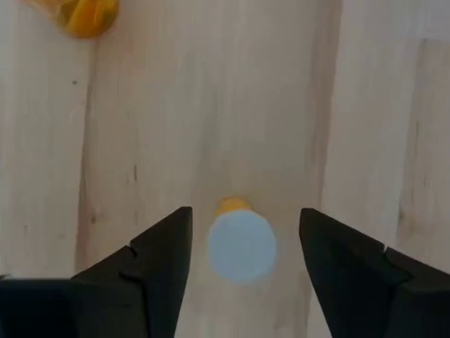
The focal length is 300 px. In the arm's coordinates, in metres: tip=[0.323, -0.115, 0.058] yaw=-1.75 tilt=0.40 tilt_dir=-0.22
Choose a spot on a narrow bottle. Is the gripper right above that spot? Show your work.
Narrow bottle: pixel (240, 246)
Where the gripper would land: (247, 221)
Gap right in the picture ≈ -0.003 m
Gap up in the picture ≈ -0.010 m
Picture right, in the arm's axes = (cos(yaw), sin(yaw)) = (cos(-1.75), sin(-1.75)) = (-0.178, -0.984)
Picture up, in the arm's axes = (-sin(yaw), cos(yaw)) = (0.984, -0.178)
Move = gap right · picture right + gap up · picture up = -0.003 · (-0.178, -0.984) + (-0.010) · (0.984, -0.178) = (-0.009, 0.005) m
Target = tip + move = (0.323, -0.115) + (-0.009, 0.005) = (0.314, -0.110) m
Length of the move = √((-0.009)² + 0.005²) = 0.010 m
Lined up (within 0.02 m)? 0.010 < 0.02, so yes
